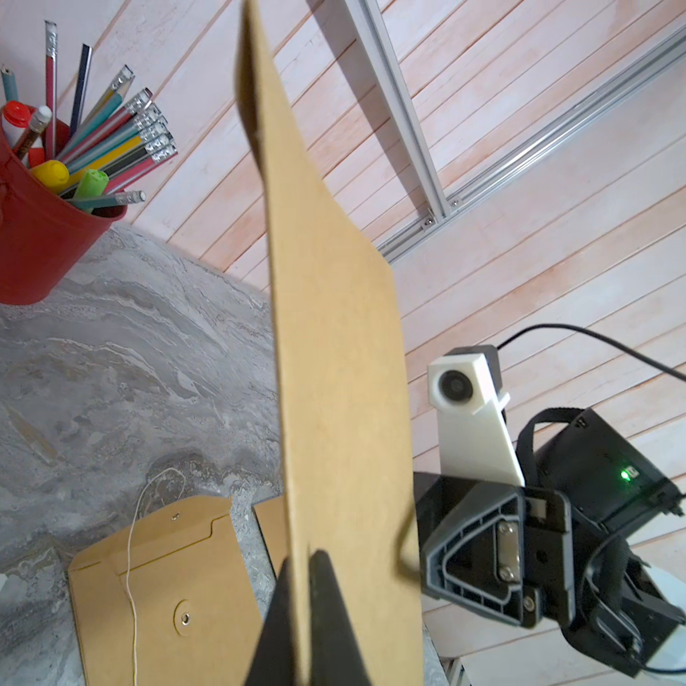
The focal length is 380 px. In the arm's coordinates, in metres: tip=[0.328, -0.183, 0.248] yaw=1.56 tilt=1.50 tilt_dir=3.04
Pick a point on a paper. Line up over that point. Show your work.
Paper: at (351, 475)
Where the gripper would land: left of the picture
Error right in the picture ≈ 0.020 m
Error up in the picture ≈ 0.036 m
Picture right, in the arm's axes = (cos(yaw), sin(yaw)) = (cos(1.56), sin(1.56)) = (0.011, 1.000)
Picture up, in the arm's axes = (-sin(yaw), cos(yaw)) = (-1.000, 0.011)
Move = error right × picture right + error up × picture up = 0.020 × (0.011, 1.000) + 0.036 × (-1.000, 0.011) = (-0.036, 0.020) m
New position = tip + move = (0.328, -0.183) + (-0.036, 0.020) = (0.292, -0.163) m
Length of the move = √((-0.036)² + 0.020²) = 0.041 m
Lined up before moving (within 0.02 m)? 0.041 ≥ 0.02, so no
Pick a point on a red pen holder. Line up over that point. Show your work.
Red pen holder: at (8, 236)
Where the gripper would land: left of the picture
Error right in the picture ≈ -0.141 m, ignoring height (the point only appears right of the landing spot because of the viewpoint)
Error up in the picture ≈ 0.221 m
Picture right, in the arm's axes = (cos(yaw), sin(yaw)) = (cos(1.56), sin(1.56)) = (0.011, 1.000)
Picture up, in the arm's axes = (-sin(yaw), cos(yaw)) = (-1.000, 0.011)
Move = error right × picture right + error up × picture up = -0.141 × (0.011, 1.000) + 0.221 × (-1.000, 0.011) = (-0.223, -0.139) m
New position = tip + move = (0.328, -0.183) + (-0.223, -0.139) = (0.105, -0.322) m
Length of the move = √((-0.223)² + (-0.139)²) = 0.263 m
Lined up before moving (within 0.02 m)? 0.263 ≥ 0.02, so no
